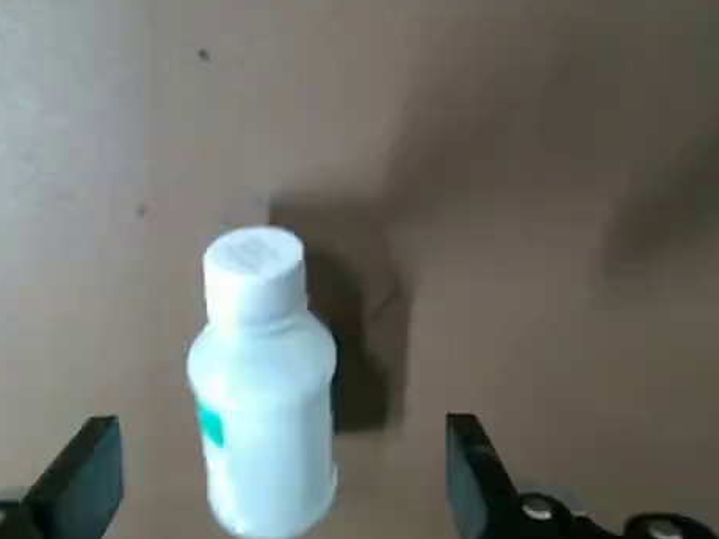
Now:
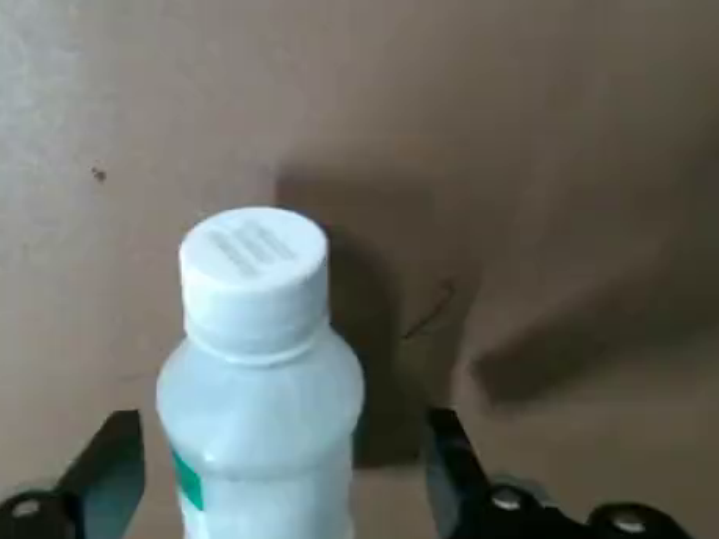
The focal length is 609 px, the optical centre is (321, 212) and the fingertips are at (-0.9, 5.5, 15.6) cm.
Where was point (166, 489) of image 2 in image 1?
[193, 440]
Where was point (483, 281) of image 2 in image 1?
[421, 276]
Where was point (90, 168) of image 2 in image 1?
[134, 206]
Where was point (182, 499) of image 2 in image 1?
[206, 442]
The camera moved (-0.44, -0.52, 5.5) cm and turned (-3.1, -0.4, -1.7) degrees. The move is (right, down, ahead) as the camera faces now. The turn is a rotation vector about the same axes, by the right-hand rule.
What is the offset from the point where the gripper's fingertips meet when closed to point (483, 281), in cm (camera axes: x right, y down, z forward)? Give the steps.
Match in image 1: (421, 276)
Lens distortion: small
Corrected for the turn = (421, 276) rotated by (3.1, 0.4, 1.7) degrees = (423, 246)
Disparity in x = 423 − 483 = -60 px
Pixels from centre = 423 − 321 = 102 px
Depth = (focal length × move right − pixels from centre × move ahead) ÷ disparity = (609 × (-0.44) − 102 × 5.5) ÷ (-60) = (-267.96 − 561) ÷ (-60) = -828.96 ÷ (-60) = 13.8 cm
Right of the camera = (x − centre x) × depth ÷ focal length = (483 − 321) × 13.8 ÷ 609 = 3.7 cm
Down from the camera = (y − centre y) × depth ÷ focal length = (281 − 212) × 13.8 ÷ 609 = 1.6 cm
Offset = (right, down, depth) − fingertips = (3.7, 1.6, 13.8) − (-0.9, 5.5, 15.6) = (4.6, -3.9, -1.8) cm
Between the fingers? no
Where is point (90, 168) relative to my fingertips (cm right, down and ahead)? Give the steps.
Match in image 1: (134, 206)
Lens distortion: small
Corrected for the turn = (134, 206) rotated by (3.1, 0.4, 1.7) degrees = (139, 168)
Disparity in x = 139 − 90 = 49 px
Pixels from centre = 139 − 321 = -182 px
Depth = (focal length × move right − pixels from centre × move ahead) ÷ disparity = (609 × (-0.44) − (-182) × 5.5) ÷ 49 = (-267.96 − (-1001)) ÷ 49 = 733.04 ÷ 49 = 15.0 cm
Right of the camera = (x − centre x) × depth ÷ focal length = (90 − 321) × 15.0 ÷ 609 = -5.7 cm
Down from the camera = (y − centre y) × depth ÷ focal length = (168 − 212) × 15.0 ÷ 609 = -1.1 cm
Offset = (right, down, depth) − fingertips = (-5.7, -1.1, 15.0) − (-0.9, 5.5, 15.6) = (-4.8, -6.6, -0.6) cm
Between the fingers? no
